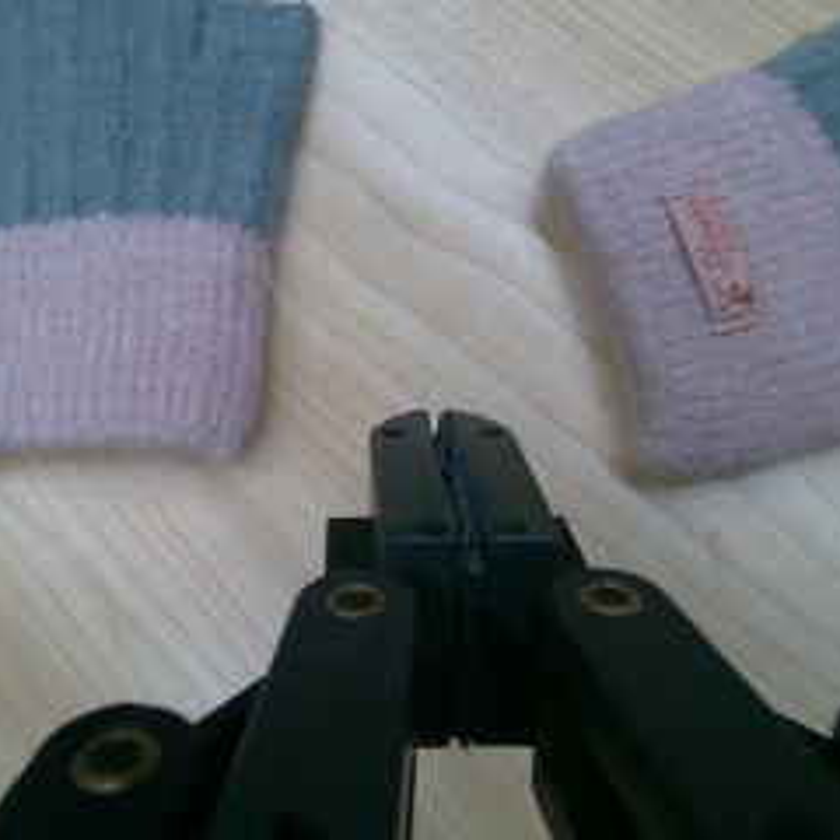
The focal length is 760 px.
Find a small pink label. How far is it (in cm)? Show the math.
Pixel: (712, 250)
Opposite edges: (688, 185), (742, 326)
Apparent size = sqrt((742 - 688)**2 + (326 - 185)**2) = 151 px
Real size ~ 3.1 cm
Depth = focal length * real size / apparent size = 760 * 3.1 / 151 = 15.6 cm
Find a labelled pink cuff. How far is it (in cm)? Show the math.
Pixel: (764, 393)
Opposite edges: (678, 101), (788, 455)
Apparent size = sqrt((788 - 678)**2 + (455 - 101)**2) = 371 px
Real size ~ 7.8 cm
Depth = focal length * real size / apparent size = 760 * 7.8 / 371 = 16.0 cm
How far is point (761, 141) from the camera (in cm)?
15.9
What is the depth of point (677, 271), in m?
0.154
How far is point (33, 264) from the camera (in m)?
0.173
